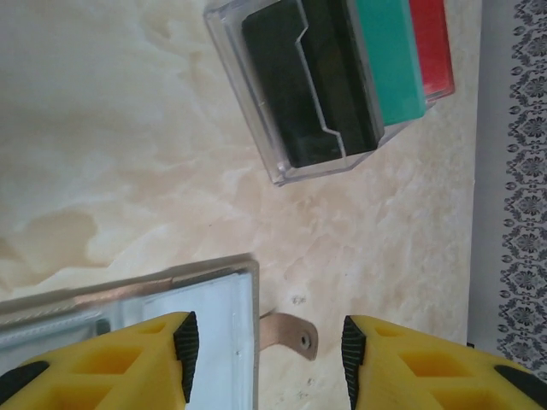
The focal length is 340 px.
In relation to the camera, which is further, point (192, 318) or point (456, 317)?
point (456, 317)

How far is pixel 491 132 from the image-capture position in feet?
1.78

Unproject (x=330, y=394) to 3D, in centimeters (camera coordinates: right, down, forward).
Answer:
(5.2, 15.6, 27.8)

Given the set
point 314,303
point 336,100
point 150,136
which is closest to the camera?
point 150,136

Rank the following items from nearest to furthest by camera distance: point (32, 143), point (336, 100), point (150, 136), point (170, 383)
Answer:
point (170, 383), point (32, 143), point (150, 136), point (336, 100)

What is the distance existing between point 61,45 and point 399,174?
306 millimetres

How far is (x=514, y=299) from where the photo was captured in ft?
1.77

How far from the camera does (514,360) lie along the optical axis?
1.793 ft

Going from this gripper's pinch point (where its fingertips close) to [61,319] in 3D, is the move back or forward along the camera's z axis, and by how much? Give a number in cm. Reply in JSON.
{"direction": "forward", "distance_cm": 3.4}

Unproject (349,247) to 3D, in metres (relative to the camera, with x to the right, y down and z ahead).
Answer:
(0.070, 0.033, 0.286)

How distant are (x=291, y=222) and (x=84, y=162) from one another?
134 millimetres

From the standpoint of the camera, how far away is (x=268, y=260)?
0.714 feet

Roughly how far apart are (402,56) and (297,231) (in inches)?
4.98

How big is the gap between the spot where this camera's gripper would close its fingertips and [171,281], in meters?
0.09

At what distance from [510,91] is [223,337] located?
58.8cm

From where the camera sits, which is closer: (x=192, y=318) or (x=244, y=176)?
(x=192, y=318)

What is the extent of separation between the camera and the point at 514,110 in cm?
52.2

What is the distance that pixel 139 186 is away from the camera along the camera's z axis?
155 millimetres

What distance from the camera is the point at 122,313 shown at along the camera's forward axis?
14.4cm

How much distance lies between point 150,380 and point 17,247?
9.7cm

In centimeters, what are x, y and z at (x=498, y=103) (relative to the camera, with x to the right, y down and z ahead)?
(37.2, -16.8, 53.5)

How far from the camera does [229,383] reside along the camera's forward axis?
188 mm

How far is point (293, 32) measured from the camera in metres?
0.18

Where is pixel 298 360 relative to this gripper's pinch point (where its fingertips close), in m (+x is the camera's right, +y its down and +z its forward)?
(0.022, 0.078, 0.152)

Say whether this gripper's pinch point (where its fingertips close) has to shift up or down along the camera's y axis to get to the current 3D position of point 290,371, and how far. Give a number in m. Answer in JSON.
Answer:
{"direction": "down", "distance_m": 0.084}

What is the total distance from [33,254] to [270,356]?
0.513 ft

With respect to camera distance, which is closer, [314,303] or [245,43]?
[245,43]
